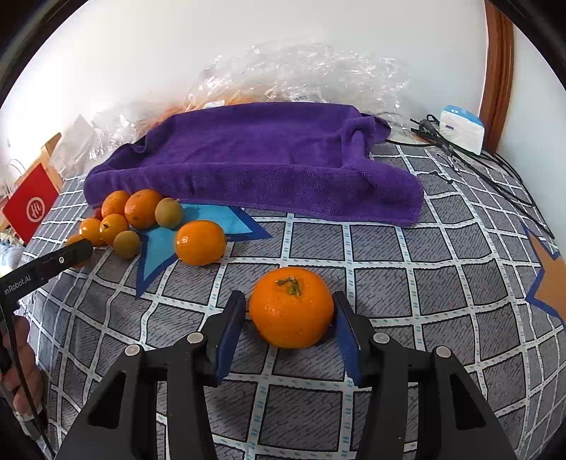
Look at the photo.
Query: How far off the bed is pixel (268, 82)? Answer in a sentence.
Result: Its height is 7 cm.
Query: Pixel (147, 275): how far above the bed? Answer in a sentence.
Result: It's 0 cm up.
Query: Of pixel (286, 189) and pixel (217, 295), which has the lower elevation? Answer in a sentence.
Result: Pixel (217, 295) is lower.
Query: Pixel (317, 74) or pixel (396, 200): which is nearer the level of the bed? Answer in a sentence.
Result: Pixel (396, 200) is lower.
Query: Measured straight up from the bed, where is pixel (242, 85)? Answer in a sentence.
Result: Its height is 7 cm.
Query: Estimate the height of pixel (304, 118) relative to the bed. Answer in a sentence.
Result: It's 2 cm up.
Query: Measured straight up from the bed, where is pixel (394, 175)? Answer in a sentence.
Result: Its height is 3 cm.
